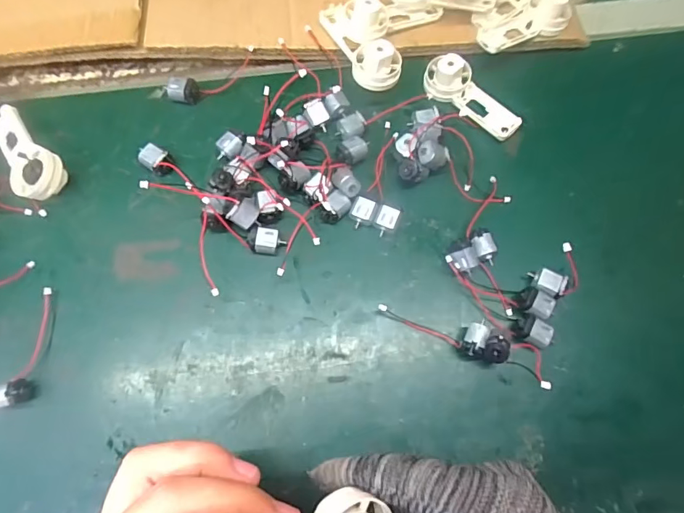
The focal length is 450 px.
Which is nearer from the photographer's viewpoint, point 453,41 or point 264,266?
point 264,266

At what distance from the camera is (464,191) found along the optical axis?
37.5cm

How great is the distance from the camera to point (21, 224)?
0.35 m

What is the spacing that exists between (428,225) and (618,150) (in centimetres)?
18.0

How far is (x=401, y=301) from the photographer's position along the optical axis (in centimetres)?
34.7

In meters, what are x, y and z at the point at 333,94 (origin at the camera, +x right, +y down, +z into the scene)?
(-0.007, -0.134, 0.374)

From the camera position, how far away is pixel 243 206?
13.12 inches

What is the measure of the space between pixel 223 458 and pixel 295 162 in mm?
227

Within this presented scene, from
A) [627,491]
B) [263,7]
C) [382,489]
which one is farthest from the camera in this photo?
[263,7]

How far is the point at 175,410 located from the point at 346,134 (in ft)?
0.82

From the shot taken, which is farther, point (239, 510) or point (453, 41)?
point (453, 41)

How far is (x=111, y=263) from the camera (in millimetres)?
348

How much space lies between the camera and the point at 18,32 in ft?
1.23

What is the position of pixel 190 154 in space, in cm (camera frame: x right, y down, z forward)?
(-12.7, -8.5, 37.6)

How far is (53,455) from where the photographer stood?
303 mm

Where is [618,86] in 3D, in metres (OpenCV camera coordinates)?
(0.248, -0.152, 0.411)

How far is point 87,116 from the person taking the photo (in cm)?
38.6

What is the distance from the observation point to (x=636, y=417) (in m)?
0.33

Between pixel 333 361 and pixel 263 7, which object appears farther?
pixel 263 7

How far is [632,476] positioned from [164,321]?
1.146ft

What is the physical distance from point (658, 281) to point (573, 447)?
0.15 metres

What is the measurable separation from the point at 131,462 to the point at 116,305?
164 mm

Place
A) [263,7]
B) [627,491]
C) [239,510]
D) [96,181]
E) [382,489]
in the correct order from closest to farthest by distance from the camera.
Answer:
1. [239,510]
2. [382,489]
3. [627,491]
4. [96,181]
5. [263,7]
